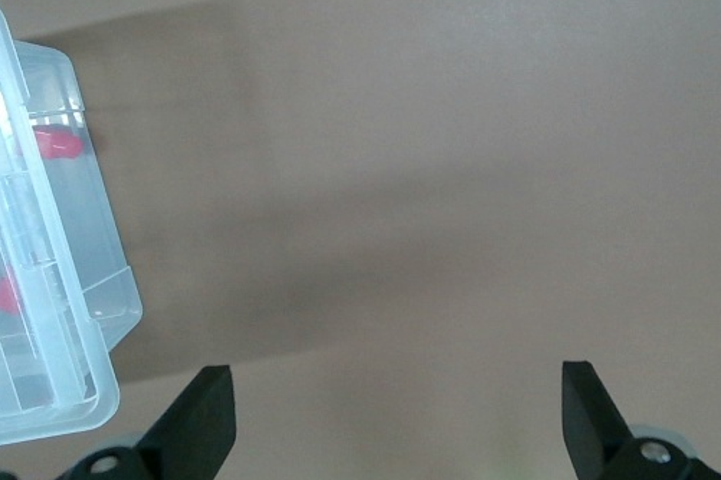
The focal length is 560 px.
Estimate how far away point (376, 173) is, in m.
0.636
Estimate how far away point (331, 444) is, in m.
0.691
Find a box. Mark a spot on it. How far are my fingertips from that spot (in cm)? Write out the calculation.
Where the fingertips would meet: at (398, 372), depth ≈ 16.4 cm
Box: at (55, 301), depth ≈ 49.1 cm
Ahead = object depth - fingertip depth = 49.1 - 16.4 = 32.7 cm
Right of the fingertips ≈ -32.7 cm
Down from the fingertips ≈ 5.7 cm
Straight-line distance = sqrt(ahead^2 + right^2 + down^2) = sqrt(32.7^2 + (-32.7)^2 + 5.7^2) = 46.6 cm
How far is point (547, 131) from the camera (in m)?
0.620
